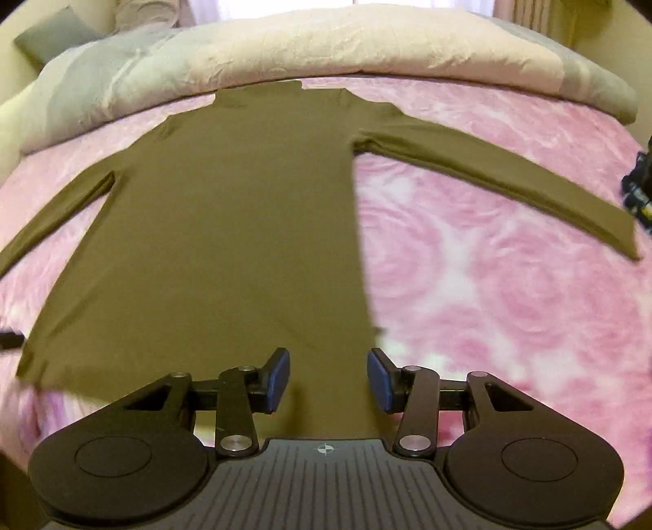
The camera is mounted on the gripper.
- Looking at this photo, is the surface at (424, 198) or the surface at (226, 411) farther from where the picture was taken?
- the surface at (424, 198)
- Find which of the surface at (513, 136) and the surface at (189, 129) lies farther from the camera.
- the surface at (189, 129)
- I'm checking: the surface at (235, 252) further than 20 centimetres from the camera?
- yes
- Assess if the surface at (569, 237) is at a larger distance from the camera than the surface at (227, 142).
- no
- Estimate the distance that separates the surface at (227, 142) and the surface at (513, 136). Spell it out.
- forty-one centimetres
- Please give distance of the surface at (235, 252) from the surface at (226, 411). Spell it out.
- twenty centimetres
